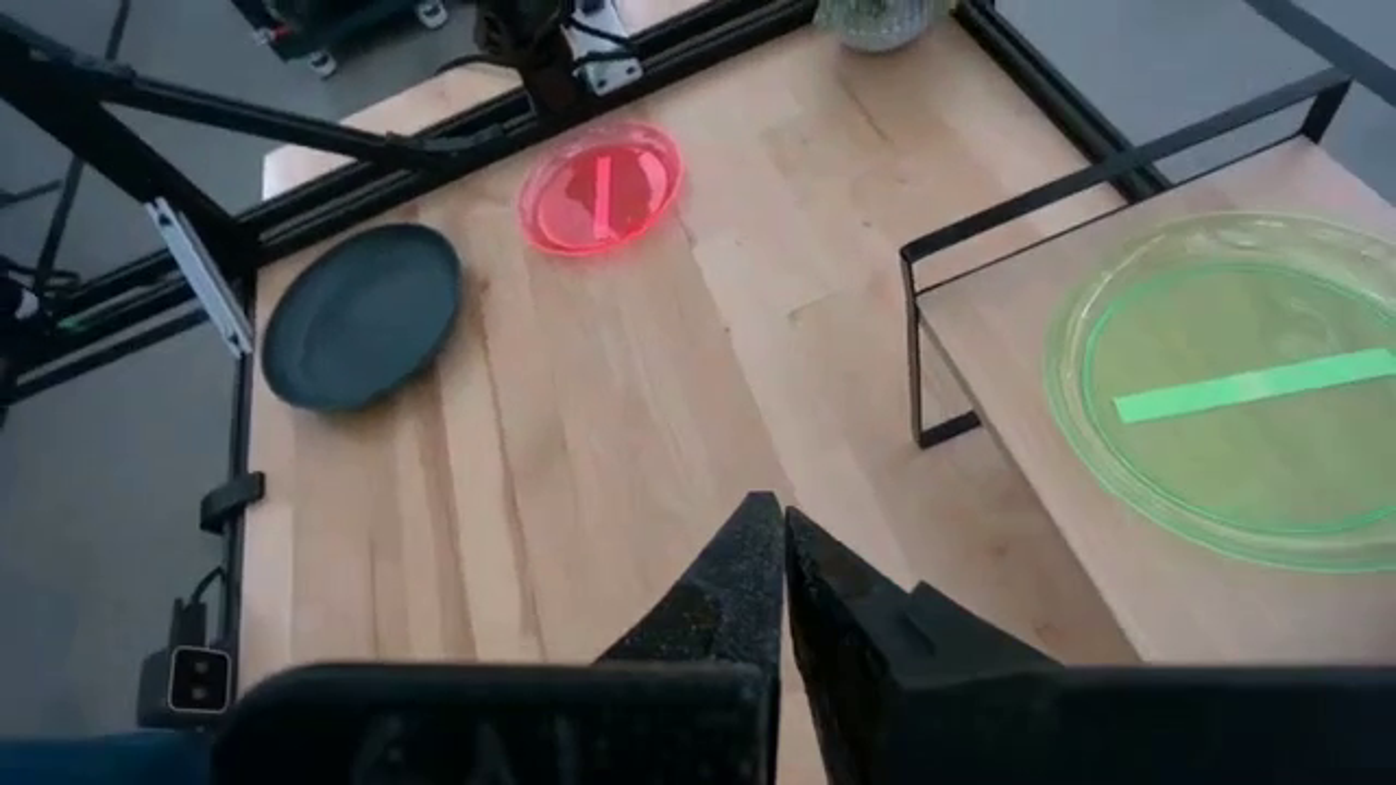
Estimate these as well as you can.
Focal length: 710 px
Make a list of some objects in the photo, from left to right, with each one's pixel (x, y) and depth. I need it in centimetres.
1. dark green plate: [367, 317]; 63.1 cm
2. green transparent plate: [1231, 378]; 28.0 cm

